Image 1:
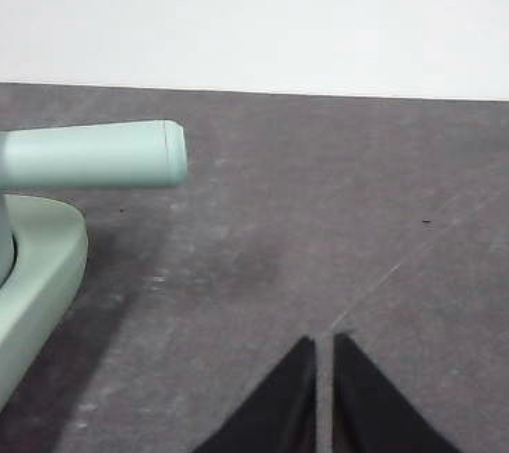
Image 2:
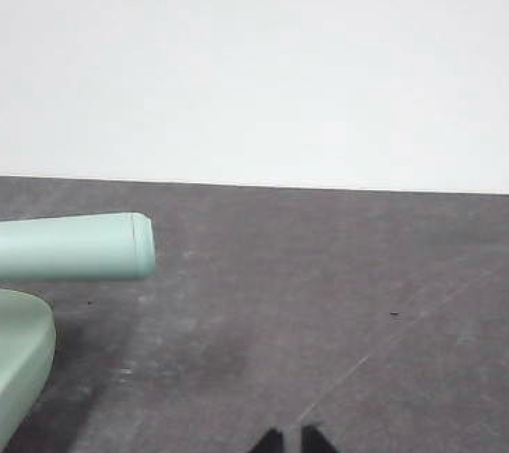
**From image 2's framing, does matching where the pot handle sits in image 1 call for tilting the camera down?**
yes

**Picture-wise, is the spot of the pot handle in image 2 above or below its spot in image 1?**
below

